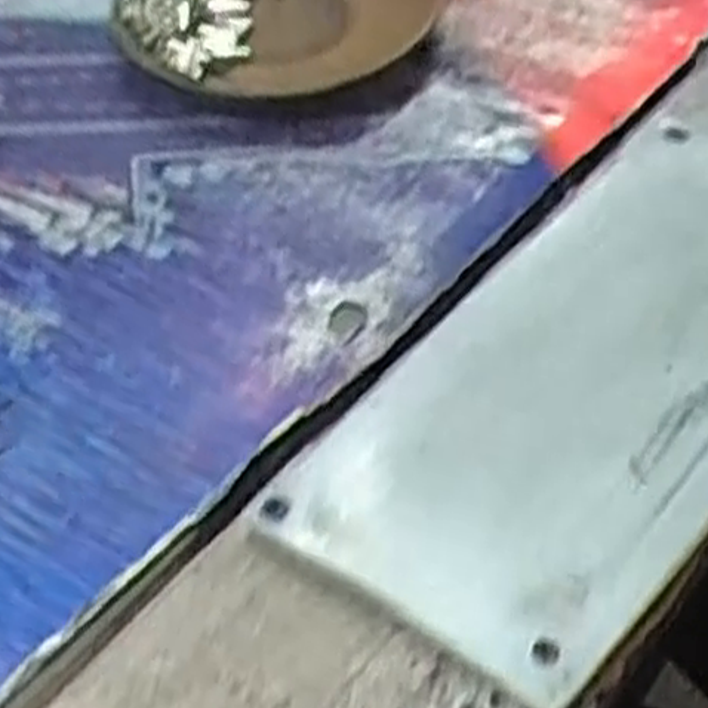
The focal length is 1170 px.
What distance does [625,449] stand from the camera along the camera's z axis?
30.4 centimetres

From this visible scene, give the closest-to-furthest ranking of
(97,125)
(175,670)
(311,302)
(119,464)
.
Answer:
(175,670), (119,464), (311,302), (97,125)

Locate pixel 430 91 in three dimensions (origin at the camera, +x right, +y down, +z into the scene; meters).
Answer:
(0.027, -0.091, 0.411)

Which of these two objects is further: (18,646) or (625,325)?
(625,325)

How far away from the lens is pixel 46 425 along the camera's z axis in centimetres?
32.7

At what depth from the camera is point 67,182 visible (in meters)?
0.391

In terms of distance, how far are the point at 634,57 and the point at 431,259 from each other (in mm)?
125

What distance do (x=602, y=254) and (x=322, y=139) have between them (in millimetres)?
108

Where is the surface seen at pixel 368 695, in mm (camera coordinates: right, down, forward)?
(3, 80, 272)

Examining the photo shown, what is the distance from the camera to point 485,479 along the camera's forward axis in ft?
0.980

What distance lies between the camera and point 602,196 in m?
0.363

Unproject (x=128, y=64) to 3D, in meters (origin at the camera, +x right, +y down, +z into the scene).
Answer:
(-0.079, -0.101, 0.421)

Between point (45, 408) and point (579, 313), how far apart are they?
0.153 metres

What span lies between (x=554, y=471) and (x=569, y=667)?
54 mm

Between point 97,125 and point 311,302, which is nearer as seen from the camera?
point 311,302

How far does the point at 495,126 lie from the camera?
1.301ft

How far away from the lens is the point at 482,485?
0.977 ft

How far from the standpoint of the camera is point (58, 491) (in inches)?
12.33

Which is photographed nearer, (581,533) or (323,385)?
(581,533)

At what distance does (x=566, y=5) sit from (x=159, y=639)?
28.9 cm

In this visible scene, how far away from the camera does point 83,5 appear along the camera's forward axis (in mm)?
447

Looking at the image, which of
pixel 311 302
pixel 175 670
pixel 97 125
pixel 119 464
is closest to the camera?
pixel 175 670

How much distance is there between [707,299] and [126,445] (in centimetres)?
17.0
